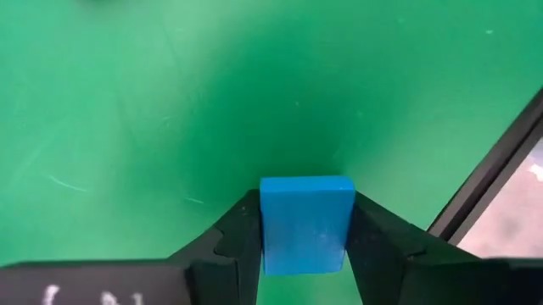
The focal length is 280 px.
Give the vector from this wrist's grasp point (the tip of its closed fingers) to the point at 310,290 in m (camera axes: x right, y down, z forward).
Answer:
(0.005, 0.037, 0.003)

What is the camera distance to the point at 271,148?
0.092 m

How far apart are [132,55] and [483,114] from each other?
11.6cm

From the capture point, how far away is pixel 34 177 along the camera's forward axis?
8.7cm

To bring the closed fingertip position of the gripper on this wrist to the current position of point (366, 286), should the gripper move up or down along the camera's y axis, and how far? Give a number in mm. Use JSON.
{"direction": "down", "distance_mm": 18}

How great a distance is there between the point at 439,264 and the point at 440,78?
0.216 ft

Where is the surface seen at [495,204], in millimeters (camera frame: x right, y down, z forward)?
(88, 20, 108)

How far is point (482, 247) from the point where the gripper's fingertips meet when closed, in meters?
0.080

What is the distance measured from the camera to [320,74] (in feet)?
0.281

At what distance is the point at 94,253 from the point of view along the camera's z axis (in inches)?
3.84

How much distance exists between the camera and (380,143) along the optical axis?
3.73 inches

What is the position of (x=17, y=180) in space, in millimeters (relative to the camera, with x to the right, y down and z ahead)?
(-82, 8, 87)

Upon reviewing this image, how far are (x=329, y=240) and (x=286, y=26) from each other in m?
0.070

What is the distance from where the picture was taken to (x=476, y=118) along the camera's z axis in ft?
0.311

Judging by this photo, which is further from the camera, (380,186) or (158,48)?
(380,186)

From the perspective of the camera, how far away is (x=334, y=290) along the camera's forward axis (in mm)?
113

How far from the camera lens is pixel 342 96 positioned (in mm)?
88

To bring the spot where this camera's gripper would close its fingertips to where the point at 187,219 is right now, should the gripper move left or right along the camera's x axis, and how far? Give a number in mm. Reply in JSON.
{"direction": "left", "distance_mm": 40}

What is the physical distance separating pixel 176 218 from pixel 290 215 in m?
0.040

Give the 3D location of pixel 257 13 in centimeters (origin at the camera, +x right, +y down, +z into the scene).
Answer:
(-0.5, -4.1, 7.9)

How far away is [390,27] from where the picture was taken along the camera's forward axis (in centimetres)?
8.3

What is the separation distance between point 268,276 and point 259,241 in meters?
0.029

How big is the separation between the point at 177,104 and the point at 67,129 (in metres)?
0.035
